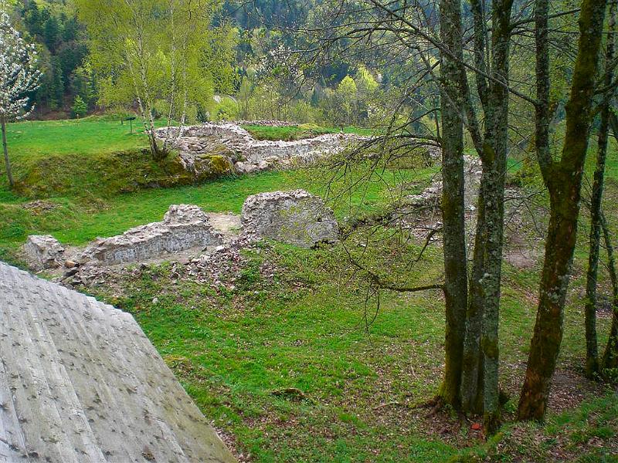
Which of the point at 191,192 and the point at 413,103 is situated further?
the point at 191,192

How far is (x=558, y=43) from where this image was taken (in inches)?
279

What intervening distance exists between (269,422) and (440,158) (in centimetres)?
622

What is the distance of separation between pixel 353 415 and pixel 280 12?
742 centimetres

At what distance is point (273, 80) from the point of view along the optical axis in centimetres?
688

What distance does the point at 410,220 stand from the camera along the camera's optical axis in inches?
710

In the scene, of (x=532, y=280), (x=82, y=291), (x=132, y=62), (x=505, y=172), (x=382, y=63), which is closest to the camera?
(x=505, y=172)

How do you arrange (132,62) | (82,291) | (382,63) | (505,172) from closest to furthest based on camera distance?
(505,172), (382,63), (82,291), (132,62)

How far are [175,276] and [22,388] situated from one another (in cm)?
1043

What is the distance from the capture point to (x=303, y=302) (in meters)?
13.9

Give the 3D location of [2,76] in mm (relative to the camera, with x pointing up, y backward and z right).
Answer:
(7189, -20391, -14216)

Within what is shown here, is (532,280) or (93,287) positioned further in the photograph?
(532,280)

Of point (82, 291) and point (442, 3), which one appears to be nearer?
point (442, 3)

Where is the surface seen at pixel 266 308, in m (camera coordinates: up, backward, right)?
(-2.35, -13.41, -1.28)

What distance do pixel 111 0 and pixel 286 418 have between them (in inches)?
827

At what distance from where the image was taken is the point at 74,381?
13.7 ft

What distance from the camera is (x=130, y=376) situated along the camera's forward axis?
5.43m

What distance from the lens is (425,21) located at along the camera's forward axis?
707cm

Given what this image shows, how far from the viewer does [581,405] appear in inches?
343

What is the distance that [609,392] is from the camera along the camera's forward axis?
9242mm

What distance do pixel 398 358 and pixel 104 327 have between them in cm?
729

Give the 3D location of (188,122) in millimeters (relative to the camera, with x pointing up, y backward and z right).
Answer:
(9758, -39219, -10723)

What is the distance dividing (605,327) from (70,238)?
1866cm
